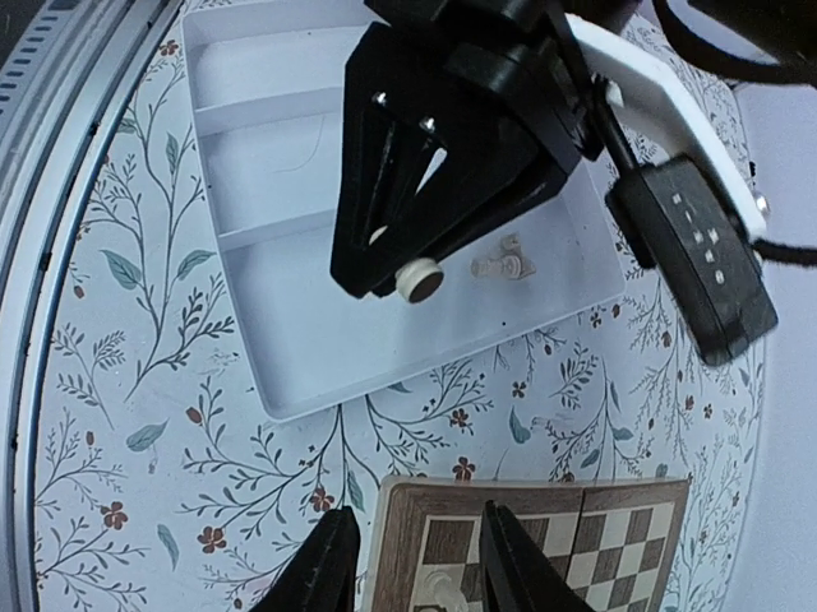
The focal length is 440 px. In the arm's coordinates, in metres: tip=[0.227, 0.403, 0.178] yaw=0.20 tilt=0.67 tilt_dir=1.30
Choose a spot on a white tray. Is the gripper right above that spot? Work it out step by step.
White tray: at (264, 60)
Spot straight below the gripper: (319, 431)
Error right in the image ≈ -0.048 m
Error up in the image ≈ 0.250 m
Image right, in the arm's axes = (cos(yaw), sin(yaw)) = (cos(0.20), sin(0.20)) = (0.980, 0.199)
Image up, in the arm's axes = (-sin(yaw), cos(yaw)) = (-0.199, 0.980)
Move = error right · image right + error up · image up = -0.048 · (0.980, 0.199) + 0.250 · (-0.199, 0.980) = (-0.097, 0.235) m
Goal = tip + move = (0.227, 0.403) + (-0.097, 0.235) = (0.130, 0.638) m
Length of the move = √((-0.097)² + 0.235²) = 0.254 m
Lined up (within 0.02 m)? 0.254 ≥ 0.02, so no
